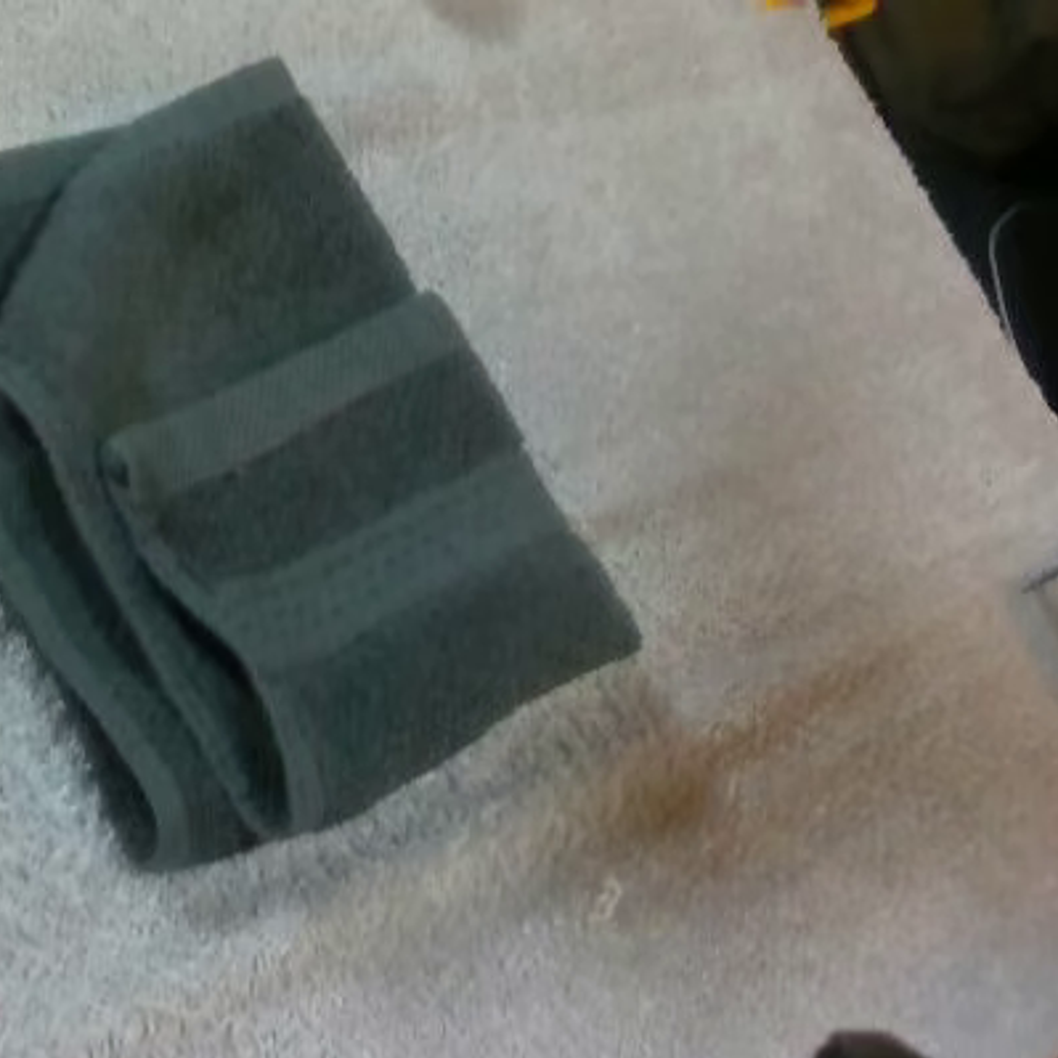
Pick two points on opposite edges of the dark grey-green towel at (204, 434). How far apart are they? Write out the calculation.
Real size ~ 17.1 cm
Edge pixels: (35, 147), (407, 780)
Apparent size = sqrt((407 - 35)**2 + (780 - 147)**2) = 734 px
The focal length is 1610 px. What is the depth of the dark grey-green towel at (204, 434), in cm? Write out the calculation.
Distance from the camera = focal length * real size / apparent size = 1610 * 17.1 / 734 = 37.5 cm
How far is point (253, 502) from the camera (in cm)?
38.0
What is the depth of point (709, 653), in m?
0.452
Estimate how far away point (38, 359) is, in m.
0.358
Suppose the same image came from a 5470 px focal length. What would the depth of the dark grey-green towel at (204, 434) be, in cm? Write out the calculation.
Distance from the camera = focal length * real size / apparent size = 5470 * 17.1 / 734 = 127.4 cm
